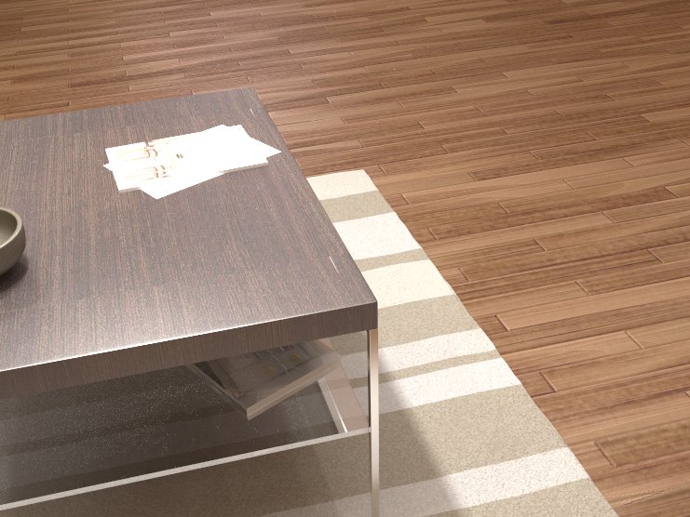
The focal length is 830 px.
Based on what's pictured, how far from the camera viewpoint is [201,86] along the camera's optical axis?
397 centimetres

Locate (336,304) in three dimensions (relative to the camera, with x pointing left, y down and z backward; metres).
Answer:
(0.01, 0.08, -1.36)

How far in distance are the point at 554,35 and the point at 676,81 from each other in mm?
837

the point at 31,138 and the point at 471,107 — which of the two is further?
the point at 471,107

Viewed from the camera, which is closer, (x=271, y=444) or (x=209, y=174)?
(x=271, y=444)

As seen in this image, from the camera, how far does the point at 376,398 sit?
1474 mm

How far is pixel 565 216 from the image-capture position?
2752 mm

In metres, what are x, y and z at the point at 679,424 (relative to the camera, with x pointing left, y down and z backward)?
(-0.75, 0.38, -1.90)

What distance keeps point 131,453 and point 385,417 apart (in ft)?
2.16

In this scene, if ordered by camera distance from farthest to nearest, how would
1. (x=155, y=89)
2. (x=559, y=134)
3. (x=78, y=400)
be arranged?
(x=155, y=89), (x=559, y=134), (x=78, y=400)

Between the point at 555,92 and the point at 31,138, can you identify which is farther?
the point at 555,92

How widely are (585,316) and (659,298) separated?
235 mm

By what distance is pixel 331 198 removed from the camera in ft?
9.51

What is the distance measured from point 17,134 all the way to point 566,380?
1.50m

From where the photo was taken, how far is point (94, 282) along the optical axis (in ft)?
4.73

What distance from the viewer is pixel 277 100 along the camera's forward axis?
3760mm

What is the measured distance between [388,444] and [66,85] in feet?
9.70

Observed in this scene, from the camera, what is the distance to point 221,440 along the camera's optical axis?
1504 millimetres

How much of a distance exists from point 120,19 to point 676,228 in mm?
3702

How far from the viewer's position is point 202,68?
4200mm

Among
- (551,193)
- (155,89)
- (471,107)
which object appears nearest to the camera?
(551,193)

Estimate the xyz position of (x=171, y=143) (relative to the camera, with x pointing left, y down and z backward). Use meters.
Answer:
(0.41, -0.27, -1.94)

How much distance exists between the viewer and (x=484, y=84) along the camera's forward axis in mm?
3844
